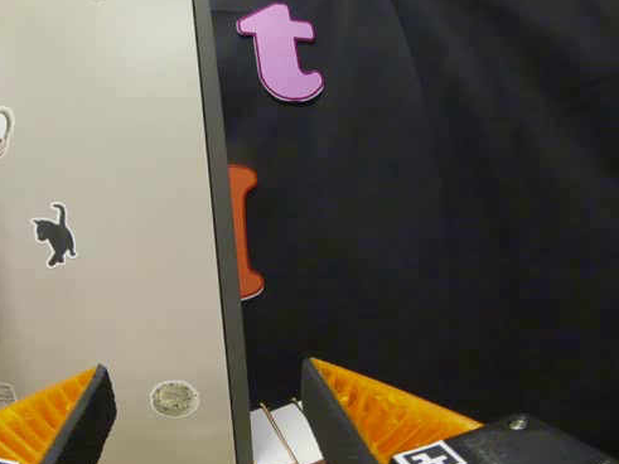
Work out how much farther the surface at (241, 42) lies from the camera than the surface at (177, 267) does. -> 0.490 meters.
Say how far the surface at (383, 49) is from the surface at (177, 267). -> 0.871 meters.
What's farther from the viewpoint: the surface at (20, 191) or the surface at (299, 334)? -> The surface at (299, 334).
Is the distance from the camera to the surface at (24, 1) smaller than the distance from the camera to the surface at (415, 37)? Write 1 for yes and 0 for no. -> 1
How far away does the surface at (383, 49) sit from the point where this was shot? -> 0.923 meters.
